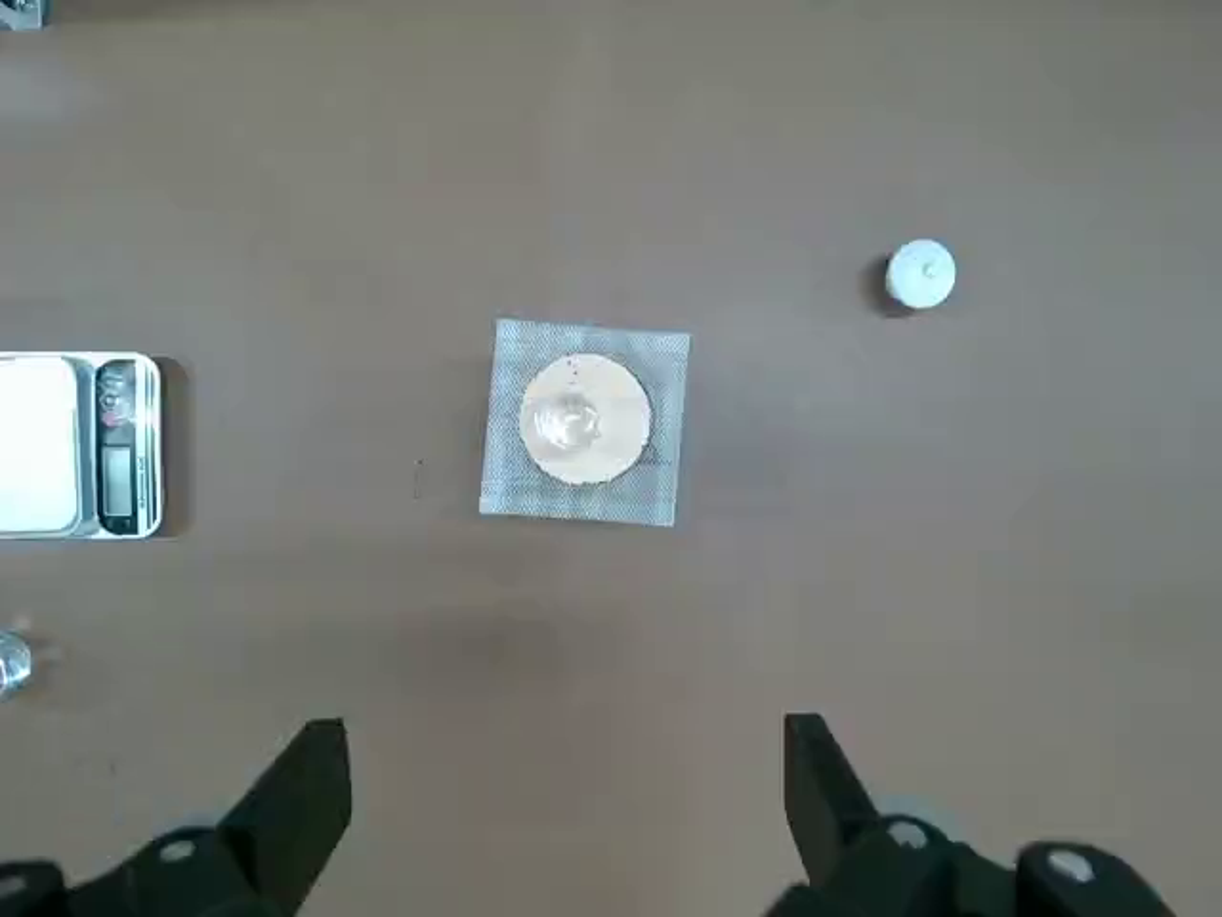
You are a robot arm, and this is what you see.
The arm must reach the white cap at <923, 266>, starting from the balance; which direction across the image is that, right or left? right
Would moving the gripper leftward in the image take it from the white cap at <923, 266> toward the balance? yes
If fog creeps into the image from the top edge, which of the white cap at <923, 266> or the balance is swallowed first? the white cap
